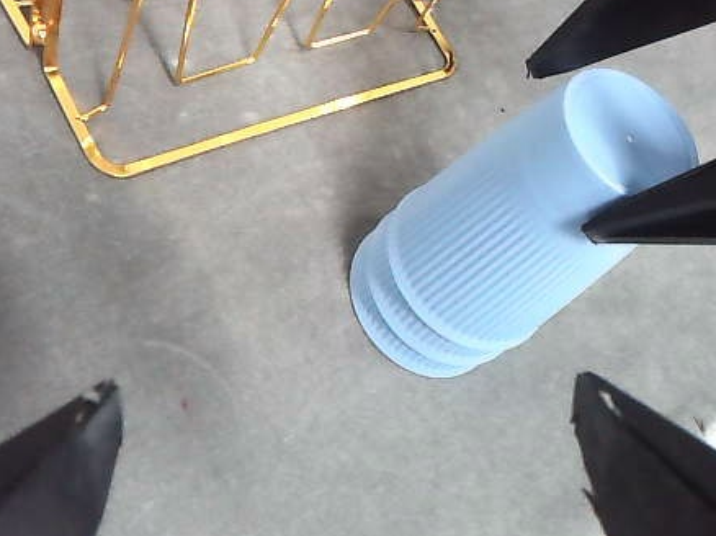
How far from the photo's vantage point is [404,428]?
13.42 inches

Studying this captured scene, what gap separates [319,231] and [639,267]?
0.670 feet

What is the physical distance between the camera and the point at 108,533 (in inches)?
10.89

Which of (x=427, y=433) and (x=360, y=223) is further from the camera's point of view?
(x=360, y=223)

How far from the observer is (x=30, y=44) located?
0.334 m

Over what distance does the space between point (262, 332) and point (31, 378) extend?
0.094m

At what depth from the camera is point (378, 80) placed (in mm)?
417

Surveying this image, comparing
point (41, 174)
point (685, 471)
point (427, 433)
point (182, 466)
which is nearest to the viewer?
point (685, 471)

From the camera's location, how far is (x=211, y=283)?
329mm

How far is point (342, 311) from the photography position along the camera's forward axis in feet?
1.151

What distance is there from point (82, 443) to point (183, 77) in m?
0.285

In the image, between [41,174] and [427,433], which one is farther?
[427,433]

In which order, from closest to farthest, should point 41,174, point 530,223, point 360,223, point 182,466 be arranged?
point 530,223
point 182,466
point 41,174
point 360,223

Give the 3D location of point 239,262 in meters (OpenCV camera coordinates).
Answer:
(-0.054, -0.003, 0.338)

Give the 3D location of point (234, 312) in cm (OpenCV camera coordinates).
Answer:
(-5.4, 2.0, 32.8)

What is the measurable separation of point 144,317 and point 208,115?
0.110 metres

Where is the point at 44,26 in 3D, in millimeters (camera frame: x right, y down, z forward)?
(-137, -106, 319)

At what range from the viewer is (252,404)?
1.038 ft

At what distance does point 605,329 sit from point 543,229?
0.181m

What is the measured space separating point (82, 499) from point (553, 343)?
0.319 metres

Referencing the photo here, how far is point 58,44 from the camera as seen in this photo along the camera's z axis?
0.323 meters

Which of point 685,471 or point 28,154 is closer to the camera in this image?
point 685,471

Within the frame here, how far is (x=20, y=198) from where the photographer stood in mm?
308
